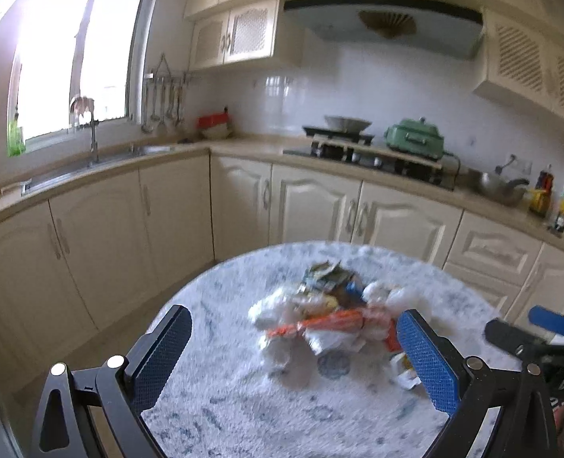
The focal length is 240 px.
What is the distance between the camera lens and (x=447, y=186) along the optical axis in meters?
0.896

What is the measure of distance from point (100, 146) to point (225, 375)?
5.238 ft

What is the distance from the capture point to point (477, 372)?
0.057 metres

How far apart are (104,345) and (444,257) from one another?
164.2 cm

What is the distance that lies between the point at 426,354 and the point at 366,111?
1548 millimetres

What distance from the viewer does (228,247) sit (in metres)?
1.561

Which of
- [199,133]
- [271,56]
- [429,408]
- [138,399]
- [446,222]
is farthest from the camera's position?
[199,133]

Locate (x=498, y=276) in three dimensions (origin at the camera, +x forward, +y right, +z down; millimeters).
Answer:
(790, 929, 196)

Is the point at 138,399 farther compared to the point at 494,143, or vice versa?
the point at 494,143

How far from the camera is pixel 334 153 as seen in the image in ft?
3.931

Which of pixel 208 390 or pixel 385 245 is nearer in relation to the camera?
pixel 208 390

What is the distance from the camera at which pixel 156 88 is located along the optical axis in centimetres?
141.2

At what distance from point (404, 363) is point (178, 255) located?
1.374 m

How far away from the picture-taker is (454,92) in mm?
1032

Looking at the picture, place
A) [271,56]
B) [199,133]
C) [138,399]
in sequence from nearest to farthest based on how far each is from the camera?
[138,399] < [271,56] < [199,133]

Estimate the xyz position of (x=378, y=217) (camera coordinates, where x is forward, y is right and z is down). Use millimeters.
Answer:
(1017, 403, -52)

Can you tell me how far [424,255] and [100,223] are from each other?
4.655ft

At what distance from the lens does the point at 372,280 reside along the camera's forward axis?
415 millimetres

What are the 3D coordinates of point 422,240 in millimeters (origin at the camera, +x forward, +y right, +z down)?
(944, 582, 42)

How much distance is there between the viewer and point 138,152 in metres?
1.258

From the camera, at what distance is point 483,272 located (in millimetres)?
830

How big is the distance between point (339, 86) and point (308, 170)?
2.379ft
